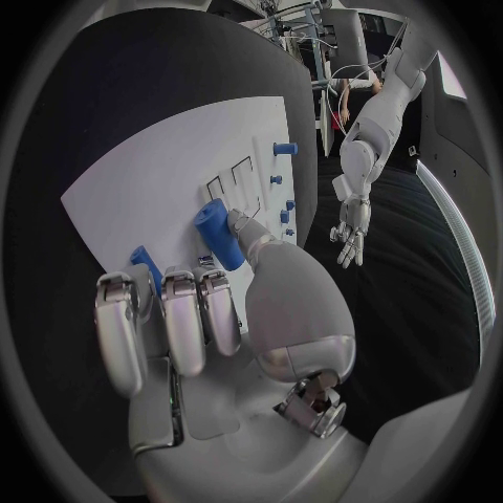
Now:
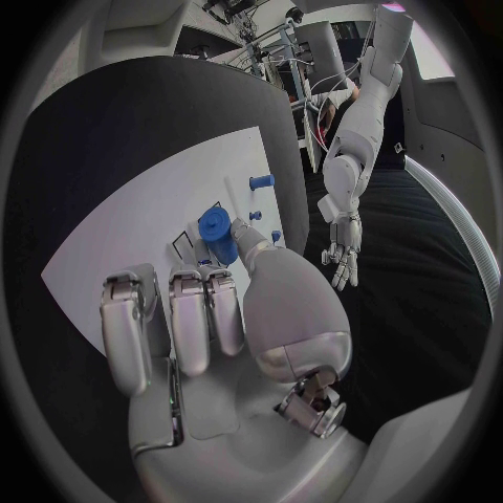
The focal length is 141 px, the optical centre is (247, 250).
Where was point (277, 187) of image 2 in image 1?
[294, 159]
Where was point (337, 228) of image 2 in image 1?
[348, 210]
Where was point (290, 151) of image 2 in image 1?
[308, 128]
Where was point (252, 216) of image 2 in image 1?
[272, 179]
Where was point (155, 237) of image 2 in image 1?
[187, 178]
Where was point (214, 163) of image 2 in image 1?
[243, 122]
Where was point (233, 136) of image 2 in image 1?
[261, 101]
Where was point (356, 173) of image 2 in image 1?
[372, 160]
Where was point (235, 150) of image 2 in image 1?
[262, 114]
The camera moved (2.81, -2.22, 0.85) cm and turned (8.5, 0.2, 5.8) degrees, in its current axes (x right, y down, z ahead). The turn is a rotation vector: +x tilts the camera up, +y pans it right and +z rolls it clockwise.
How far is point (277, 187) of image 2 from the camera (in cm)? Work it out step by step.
In image 1: (294, 159)
Lens distortion: too large to triangulate
Depth ≈ 36.8 cm
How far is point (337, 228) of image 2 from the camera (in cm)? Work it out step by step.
In image 1: (348, 210)
Lens distortion: too large to triangulate
Depth ≈ 35.7 cm
